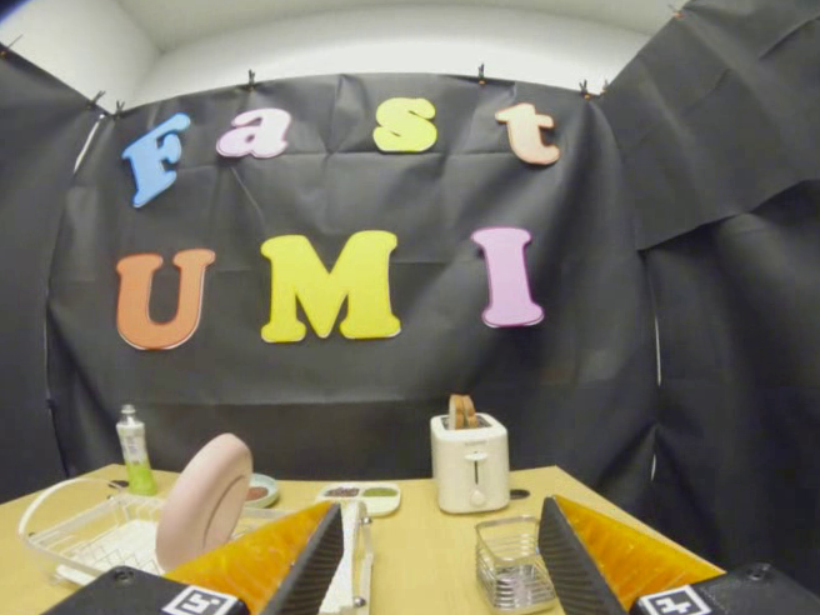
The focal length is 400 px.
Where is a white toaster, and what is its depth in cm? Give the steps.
Position in the image: (465, 449)
Opposite edges: (432, 465), (508, 460)
Size in the image = √((508 − 432)² + (465 − 460)²) = 76 px
Physical size ≈ 12.6 cm
Distance = focal length × physical size ÷ size in the image = 400 × 12.6 ÷ 76 = 66.3 cm
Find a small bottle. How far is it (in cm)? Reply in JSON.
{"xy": [131, 430], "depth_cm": 59.0}
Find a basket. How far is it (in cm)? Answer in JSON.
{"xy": [515, 584], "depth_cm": 31.9}
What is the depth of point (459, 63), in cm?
108.8
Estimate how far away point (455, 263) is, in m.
1.02
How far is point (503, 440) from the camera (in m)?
0.64
